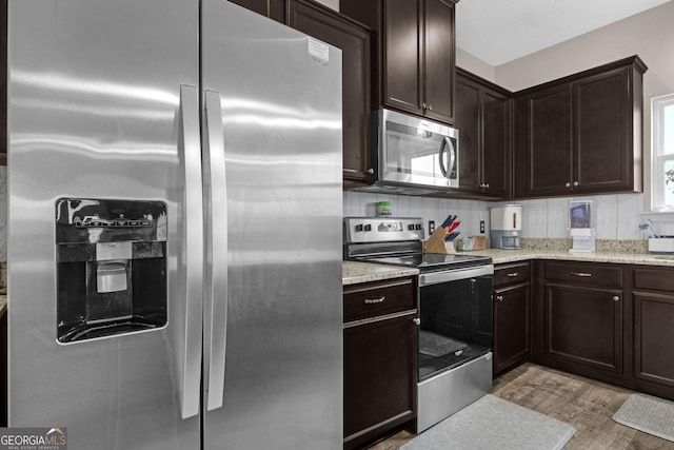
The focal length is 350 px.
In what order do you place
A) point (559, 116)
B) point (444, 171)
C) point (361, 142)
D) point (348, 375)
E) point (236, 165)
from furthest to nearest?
point (559, 116), point (444, 171), point (361, 142), point (348, 375), point (236, 165)

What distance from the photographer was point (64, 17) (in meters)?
0.86

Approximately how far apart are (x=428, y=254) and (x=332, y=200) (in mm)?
1455

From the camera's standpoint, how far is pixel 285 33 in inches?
49.1

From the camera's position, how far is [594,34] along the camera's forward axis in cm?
312

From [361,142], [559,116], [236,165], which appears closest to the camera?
[236,165]

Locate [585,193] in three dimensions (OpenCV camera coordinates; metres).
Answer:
(2.06, -0.26, 2.92)

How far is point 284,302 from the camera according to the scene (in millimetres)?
1229

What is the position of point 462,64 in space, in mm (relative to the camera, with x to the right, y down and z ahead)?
(1240, -1577, 3471)

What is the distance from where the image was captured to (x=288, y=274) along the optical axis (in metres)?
1.24

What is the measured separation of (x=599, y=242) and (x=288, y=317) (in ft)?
10.0

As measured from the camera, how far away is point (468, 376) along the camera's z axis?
2201 mm

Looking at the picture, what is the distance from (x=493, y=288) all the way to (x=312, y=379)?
1638 mm

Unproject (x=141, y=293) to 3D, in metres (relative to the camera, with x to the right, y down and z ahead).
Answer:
(-0.56, 0.19, 1.00)

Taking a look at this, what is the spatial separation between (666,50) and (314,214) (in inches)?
131

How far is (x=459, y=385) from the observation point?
2.14 meters

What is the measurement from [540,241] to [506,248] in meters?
0.37

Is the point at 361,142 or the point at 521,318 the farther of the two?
the point at 521,318

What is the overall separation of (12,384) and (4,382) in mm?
518

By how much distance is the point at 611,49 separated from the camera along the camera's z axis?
3.04 m

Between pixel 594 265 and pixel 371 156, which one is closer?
pixel 371 156

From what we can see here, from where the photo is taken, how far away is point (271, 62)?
1198mm

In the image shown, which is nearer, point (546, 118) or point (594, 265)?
point (594, 265)
